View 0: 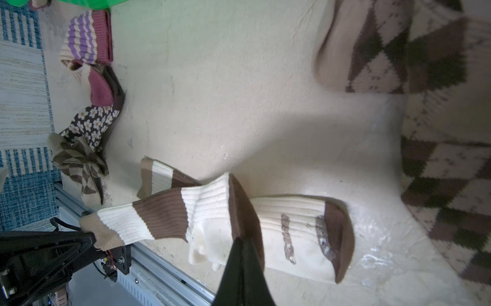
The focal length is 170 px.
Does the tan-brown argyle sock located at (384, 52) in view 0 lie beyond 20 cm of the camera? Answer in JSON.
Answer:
{"value": false}
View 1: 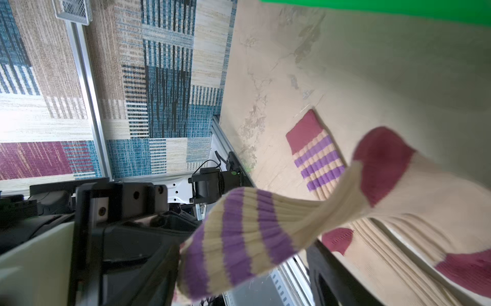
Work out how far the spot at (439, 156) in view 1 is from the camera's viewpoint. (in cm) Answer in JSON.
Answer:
{"value_cm": 16.5}
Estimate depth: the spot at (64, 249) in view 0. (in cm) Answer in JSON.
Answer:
{"value_cm": 20.9}
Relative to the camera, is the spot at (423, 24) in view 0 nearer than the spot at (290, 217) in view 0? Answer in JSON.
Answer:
{"value": true}
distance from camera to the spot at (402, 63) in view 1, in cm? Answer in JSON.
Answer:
{"value_cm": 18.3}
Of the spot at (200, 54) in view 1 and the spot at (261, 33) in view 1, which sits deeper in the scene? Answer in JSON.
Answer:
{"value": "spot at (200, 54) in view 1"}
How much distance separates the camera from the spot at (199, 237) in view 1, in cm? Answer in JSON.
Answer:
{"value_cm": 9.6}
